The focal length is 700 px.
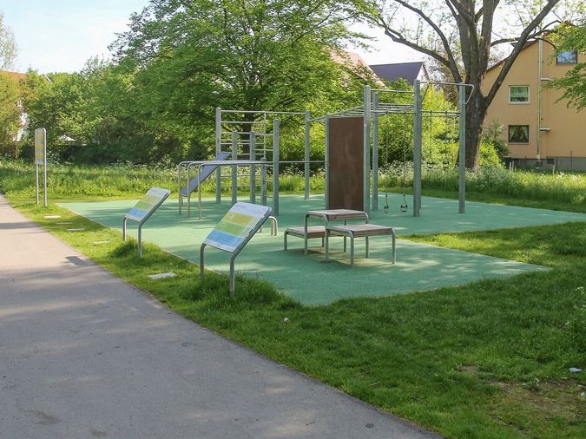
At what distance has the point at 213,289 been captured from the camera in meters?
7.07

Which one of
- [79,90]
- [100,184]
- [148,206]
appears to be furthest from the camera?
[79,90]

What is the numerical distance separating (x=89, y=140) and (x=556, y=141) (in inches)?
1236

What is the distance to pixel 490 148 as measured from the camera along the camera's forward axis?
3421 cm

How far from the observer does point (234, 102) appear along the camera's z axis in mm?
27176

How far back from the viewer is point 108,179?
75.5 ft

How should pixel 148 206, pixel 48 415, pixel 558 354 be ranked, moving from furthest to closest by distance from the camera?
pixel 148 206 > pixel 558 354 > pixel 48 415

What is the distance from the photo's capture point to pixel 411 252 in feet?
32.9

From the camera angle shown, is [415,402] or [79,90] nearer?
[415,402]

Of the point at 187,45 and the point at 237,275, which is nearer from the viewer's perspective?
the point at 237,275

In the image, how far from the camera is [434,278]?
7.99 m

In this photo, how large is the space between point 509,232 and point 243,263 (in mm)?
5342

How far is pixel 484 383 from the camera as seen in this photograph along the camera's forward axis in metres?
4.34

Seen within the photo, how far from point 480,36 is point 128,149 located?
89.1ft

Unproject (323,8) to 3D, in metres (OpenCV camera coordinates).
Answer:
(1.19, -8.26, 27.25)

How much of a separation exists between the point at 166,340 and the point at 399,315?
2.01 meters

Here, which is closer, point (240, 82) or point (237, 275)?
point (237, 275)

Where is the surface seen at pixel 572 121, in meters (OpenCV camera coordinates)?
(16.96, -5.98, 41.89)

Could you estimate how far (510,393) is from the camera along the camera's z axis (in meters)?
4.19

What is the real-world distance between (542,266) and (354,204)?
601 centimetres

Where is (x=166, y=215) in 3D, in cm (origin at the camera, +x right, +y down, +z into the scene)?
(-283, -9, 1572)

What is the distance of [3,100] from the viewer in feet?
172

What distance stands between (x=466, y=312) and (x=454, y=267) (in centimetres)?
256
